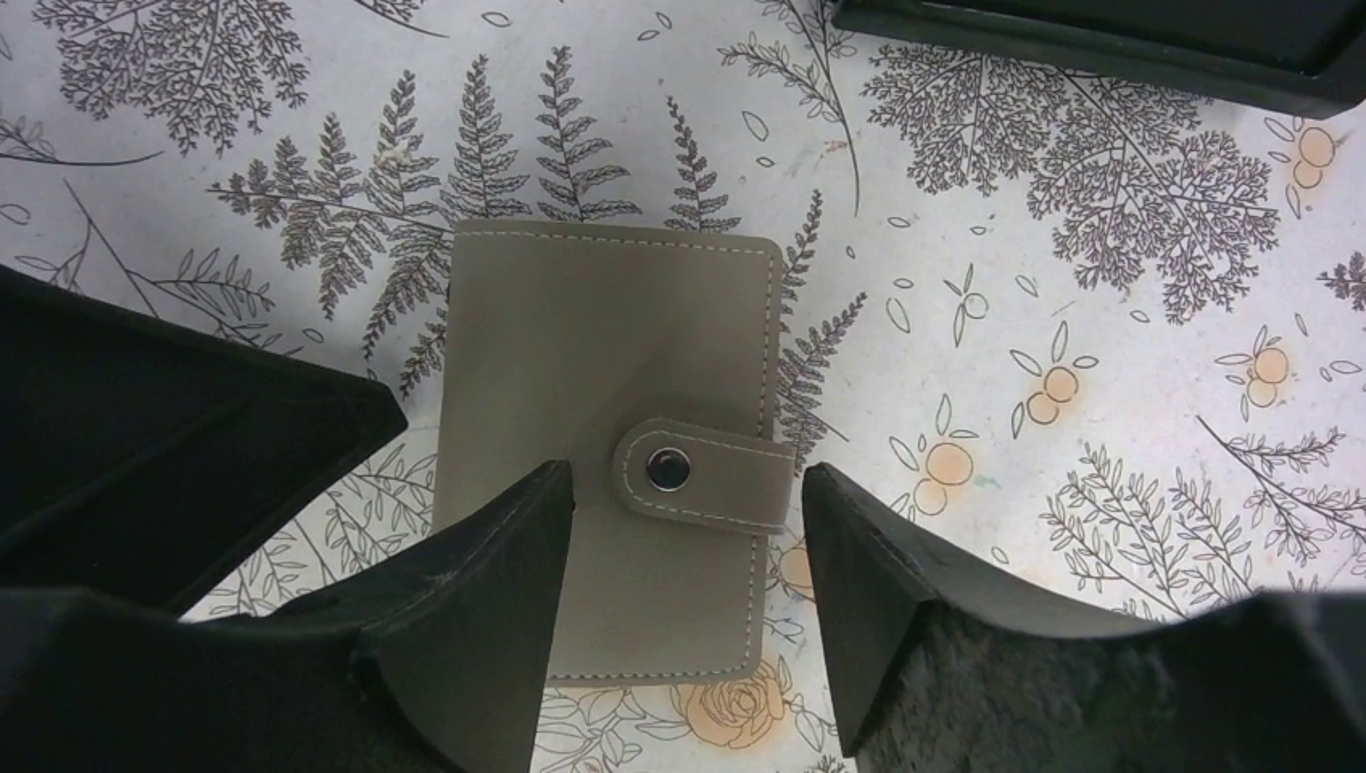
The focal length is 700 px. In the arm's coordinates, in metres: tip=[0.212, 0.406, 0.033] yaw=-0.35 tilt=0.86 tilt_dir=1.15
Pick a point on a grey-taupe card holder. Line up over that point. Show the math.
Grey-taupe card holder: at (614, 322)
Going straight down, the gripper lands at: (685, 478)
Error right in the picture ~ -0.016 m
Error up in the picture ~ 0.035 m
Picture right, in the arm's axes = (cos(yaw), sin(yaw)) = (cos(-0.35), sin(-0.35)) = (0.939, -0.343)
Picture up, in the arm's axes = (-sin(yaw), cos(yaw)) = (0.343, 0.939)
Move = error right * picture right + error up * picture up = -0.016 * (0.939, -0.343) + 0.035 * (0.343, 0.939) = (-0.003, 0.038) m
New position = tip + move = (0.212, 0.406) + (-0.003, 0.038) = (0.209, 0.444) m
Distance to move = sqrt((-0.003)**2 + 0.038**2) = 0.038 m
Lined up to begin with (within 0.02 m)? 0.038 >= 0.02, so no
